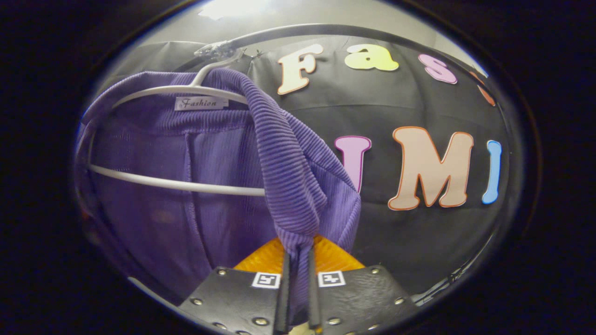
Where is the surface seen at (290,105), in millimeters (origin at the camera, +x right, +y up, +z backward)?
(-38, 329, -601)

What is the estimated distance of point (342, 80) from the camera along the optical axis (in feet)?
1.57

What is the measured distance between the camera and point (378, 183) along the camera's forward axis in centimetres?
43.7

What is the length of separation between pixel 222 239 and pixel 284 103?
2.155ft

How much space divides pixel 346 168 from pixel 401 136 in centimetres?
22.4

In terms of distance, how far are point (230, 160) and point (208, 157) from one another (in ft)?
0.08

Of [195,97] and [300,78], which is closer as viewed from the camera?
[195,97]

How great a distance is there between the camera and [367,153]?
45.0 cm

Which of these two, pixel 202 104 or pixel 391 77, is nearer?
pixel 202 104

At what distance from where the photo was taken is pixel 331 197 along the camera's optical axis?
0.558 ft

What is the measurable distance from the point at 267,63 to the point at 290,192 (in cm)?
101.6

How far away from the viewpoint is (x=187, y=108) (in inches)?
4.19

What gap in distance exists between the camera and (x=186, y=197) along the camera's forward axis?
4.69 inches

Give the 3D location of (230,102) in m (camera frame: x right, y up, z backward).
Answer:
(-0.071, 0.081, -0.127)

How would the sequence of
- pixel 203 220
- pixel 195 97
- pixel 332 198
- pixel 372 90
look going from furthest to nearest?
pixel 372 90, pixel 332 198, pixel 203 220, pixel 195 97

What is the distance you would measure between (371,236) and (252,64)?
133.6cm

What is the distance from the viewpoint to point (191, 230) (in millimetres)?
121

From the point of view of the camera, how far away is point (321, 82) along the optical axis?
52.4 cm

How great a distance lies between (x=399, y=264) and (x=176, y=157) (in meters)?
0.73

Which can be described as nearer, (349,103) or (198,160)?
(198,160)

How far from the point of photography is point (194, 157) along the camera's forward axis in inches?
4.88

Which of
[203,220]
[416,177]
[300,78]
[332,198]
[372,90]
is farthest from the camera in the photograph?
[300,78]

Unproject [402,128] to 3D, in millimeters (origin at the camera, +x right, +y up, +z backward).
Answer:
(317, 150, -359)
